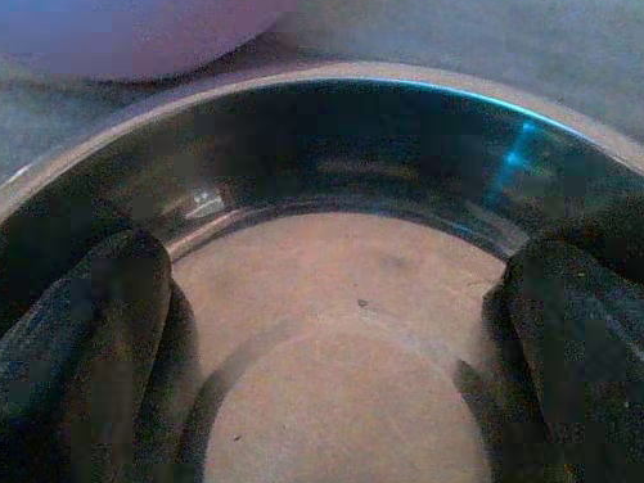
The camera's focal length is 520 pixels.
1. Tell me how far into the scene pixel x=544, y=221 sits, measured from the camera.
10.3cm
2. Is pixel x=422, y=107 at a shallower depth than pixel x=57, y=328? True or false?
false
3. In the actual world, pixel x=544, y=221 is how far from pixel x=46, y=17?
10.3cm
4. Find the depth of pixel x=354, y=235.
11.0cm
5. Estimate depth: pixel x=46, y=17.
9.5cm
